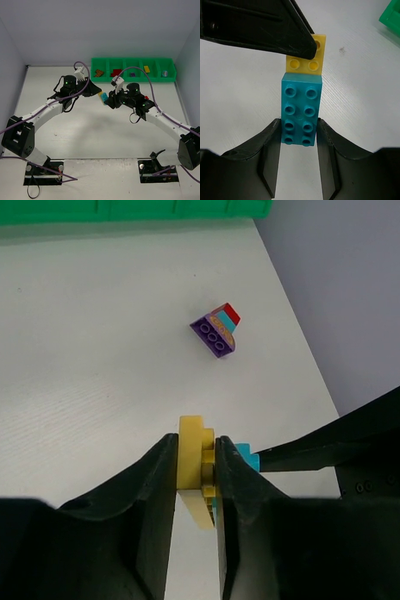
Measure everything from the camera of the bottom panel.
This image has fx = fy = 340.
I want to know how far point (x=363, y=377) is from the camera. 26.8 in
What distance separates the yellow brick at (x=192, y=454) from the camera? 5.4 in
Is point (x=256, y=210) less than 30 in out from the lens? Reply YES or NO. YES
